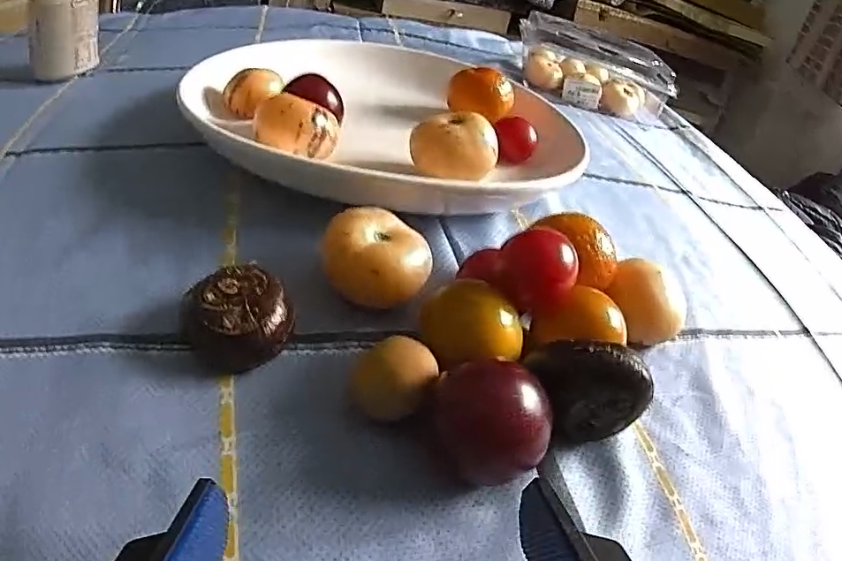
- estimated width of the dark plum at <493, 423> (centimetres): 3.6
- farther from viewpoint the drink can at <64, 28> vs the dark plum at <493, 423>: drink can
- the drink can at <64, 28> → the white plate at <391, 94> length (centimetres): 28.0
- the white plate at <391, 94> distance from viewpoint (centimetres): 39.1
